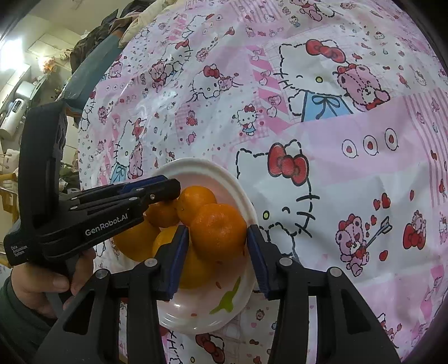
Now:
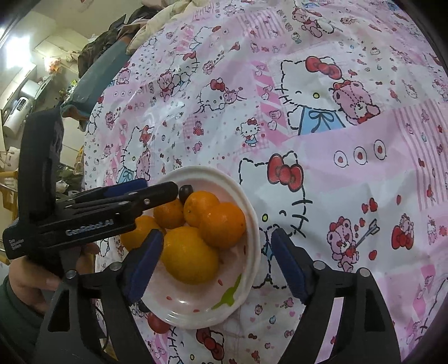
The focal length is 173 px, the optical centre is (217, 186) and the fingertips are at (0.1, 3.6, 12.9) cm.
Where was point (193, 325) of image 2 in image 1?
[191, 329]
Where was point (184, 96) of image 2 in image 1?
[177, 85]
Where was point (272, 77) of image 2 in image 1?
[270, 62]
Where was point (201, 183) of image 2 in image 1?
[195, 177]
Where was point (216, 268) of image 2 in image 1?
[214, 270]
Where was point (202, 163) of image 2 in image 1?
[196, 156]
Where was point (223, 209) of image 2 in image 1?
[218, 207]
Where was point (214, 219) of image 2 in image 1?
[208, 218]
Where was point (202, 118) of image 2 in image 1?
[195, 107]
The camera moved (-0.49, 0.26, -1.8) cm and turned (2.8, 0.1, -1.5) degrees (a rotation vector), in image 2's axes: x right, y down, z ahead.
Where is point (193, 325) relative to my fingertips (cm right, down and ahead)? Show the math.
Same point in image 1: (191, 329)
Lens distortion: too large to triangulate
Depth by eye ≈ 13.6 cm
Right of the camera ≈ -2.4 cm
Down from the camera ≈ 14.4 cm
From the fingertips = (right, down, depth) - fingertips = (-2.4, 14.4, 13.6) - (0.1, 3.6, 12.9) = (-2.5, 10.8, 0.7) cm
Would closing now pinch that exact spot? no
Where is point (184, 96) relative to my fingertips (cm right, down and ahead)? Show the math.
Same point in image 1: (177, 85)
Lens distortion: too large to triangulate
Depth by eye ≈ 27.7 cm
Right of the camera ≈ -5.8 cm
Down from the camera ≈ -16.1 cm
From the fingertips = (right, down, depth) - fingertips = (-5.8, -16.1, 27.7) - (0.1, 3.6, 12.9) = (-5.9, -19.7, 14.8) cm
Would closing now pinch that exact spot? no
